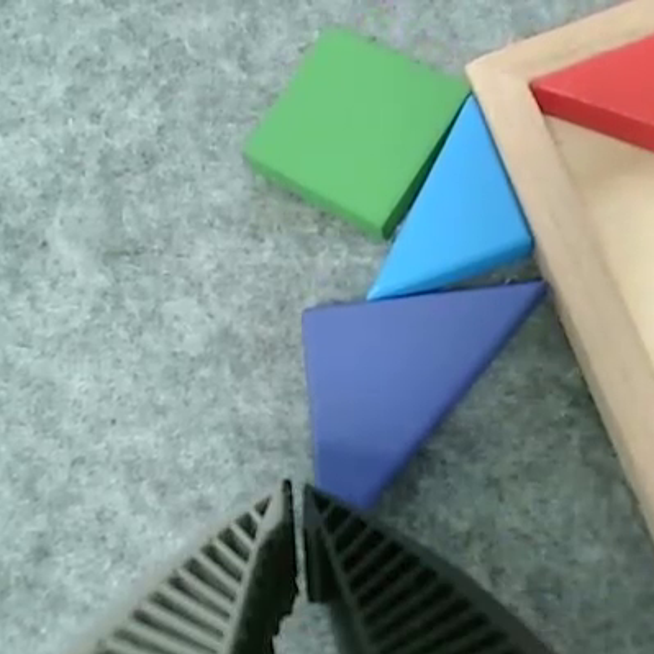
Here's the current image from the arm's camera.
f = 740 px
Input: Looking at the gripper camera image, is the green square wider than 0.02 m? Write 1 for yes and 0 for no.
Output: 1
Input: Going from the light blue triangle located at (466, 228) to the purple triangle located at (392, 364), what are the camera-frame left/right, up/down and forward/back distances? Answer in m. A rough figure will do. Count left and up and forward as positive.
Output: [+0.01, -0.03, +0.00]
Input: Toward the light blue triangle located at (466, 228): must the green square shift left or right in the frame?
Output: right
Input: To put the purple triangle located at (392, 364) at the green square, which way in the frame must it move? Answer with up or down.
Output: up
